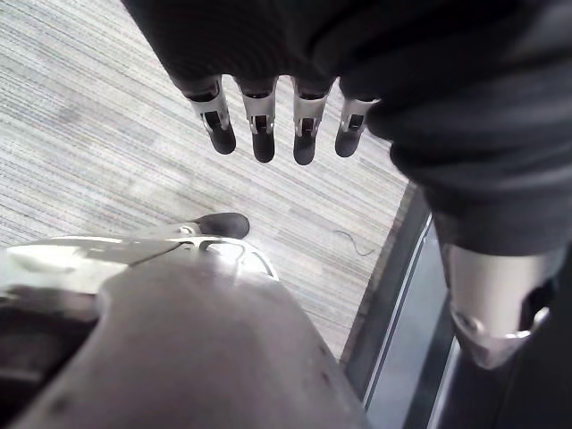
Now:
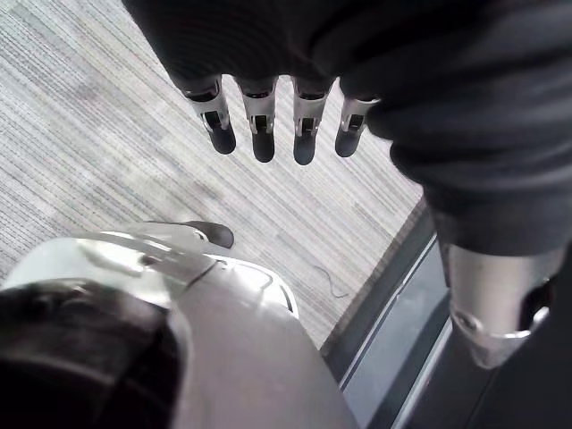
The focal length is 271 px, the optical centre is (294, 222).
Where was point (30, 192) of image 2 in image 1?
[46, 225]
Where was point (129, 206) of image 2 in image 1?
[141, 216]
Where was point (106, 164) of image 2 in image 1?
[108, 180]
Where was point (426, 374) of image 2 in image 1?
hidden
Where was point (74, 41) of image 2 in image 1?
[43, 67]
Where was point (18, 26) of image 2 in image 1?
out of view
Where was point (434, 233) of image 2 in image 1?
hidden
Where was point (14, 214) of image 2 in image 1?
hidden
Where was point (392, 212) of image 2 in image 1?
hidden
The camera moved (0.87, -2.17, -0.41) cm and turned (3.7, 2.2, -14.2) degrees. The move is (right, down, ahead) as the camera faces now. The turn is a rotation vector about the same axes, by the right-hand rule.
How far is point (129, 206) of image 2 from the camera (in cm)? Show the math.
Same point in image 1: (141, 216)
Lens distortion: small
Without the rotation = (141, 216) rotated by (-3.7, -2.2, 14.2) degrees = (132, 194)
Disparity in y = 194 − 206 = -12 px
Pixels from centre = 194 − 222 = -28 px
Depth = (focal length × move down − pixels from centre × move ahead) ÷ disparity = (271 × (-2.17) − (-28) × (-0.41)) ÷ (-12) = (-588.07 − 11.48) ÷ (-12) = -599.55 ÷ (-12) = 50.0 cm
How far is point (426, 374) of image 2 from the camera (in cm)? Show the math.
Same point in image 1: hidden, so can't triangulate
Depth ≈ 54.6 cm
